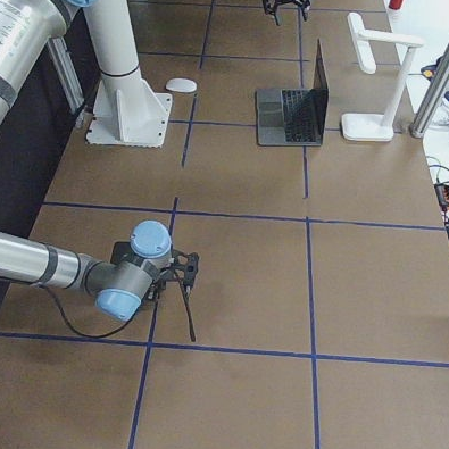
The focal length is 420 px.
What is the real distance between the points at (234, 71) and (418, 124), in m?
0.717
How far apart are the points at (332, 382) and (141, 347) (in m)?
0.459
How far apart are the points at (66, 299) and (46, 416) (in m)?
0.283
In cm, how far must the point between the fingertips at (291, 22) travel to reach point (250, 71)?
36.6
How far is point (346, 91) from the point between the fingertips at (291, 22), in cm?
39.4
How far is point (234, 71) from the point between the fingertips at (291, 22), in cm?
39.5
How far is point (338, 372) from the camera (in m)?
0.982
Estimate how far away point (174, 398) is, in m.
0.953
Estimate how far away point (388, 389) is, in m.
0.963
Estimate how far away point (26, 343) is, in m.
1.024
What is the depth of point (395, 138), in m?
1.434
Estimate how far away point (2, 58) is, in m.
0.531
